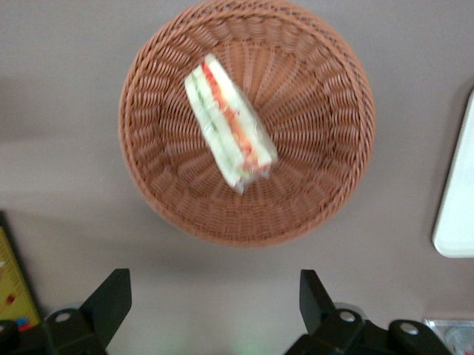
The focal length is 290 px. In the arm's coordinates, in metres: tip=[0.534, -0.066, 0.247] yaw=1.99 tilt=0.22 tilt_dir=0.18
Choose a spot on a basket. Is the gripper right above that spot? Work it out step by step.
Basket: pixel (326, 185)
Spot straight below the gripper: (238, 151)
Offset right in the picture ≈ 0.115 m
Offset up in the picture ≈ -0.034 m
Picture right, in the arm's axes = (cos(yaw), sin(yaw)) = (cos(1.99), sin(1.99)) = (-0.407, 0.913)
Picture up, in the arm's axes = (-sin(yaw), cos(yaw)) = (-0.913, -0.407)
Move = offset right * picture right + offset up * picture up = 0.115 * (-0.407, 0.913) + (-0.034) * (-0.913, -0.407) = (-0.016, 0.119) m
Goal = tip + move = (0.534, -0.066) + (-0.016, 0.119) = (0.518, 0.053) m
Distance to move = sqrt((-0.016)^2 + 0.119^2) = 0.120 m
Lined up (within 0.02 m)? 0.120 >= 0.02, so no
